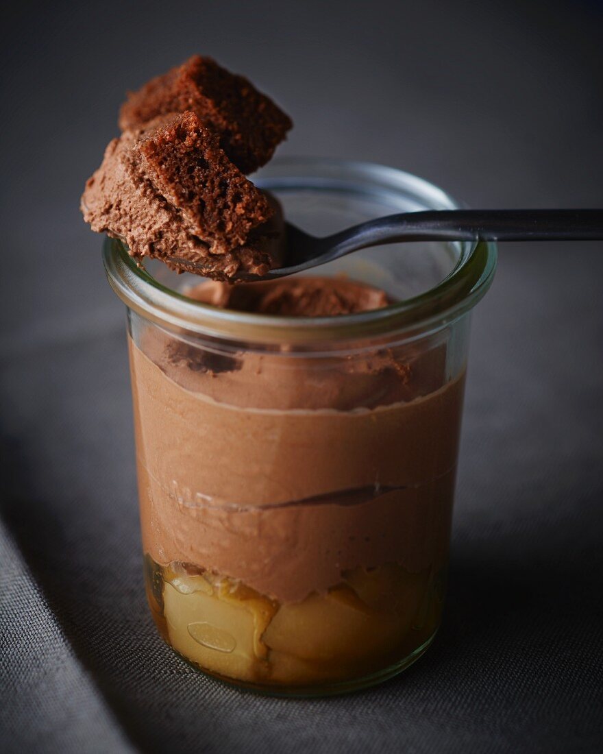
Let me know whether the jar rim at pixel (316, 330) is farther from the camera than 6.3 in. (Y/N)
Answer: Y
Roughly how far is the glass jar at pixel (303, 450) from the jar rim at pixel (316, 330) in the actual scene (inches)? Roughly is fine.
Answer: 1 in
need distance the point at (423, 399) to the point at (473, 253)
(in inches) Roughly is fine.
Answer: 1 in
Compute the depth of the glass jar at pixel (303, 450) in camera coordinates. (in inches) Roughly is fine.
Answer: 10 in
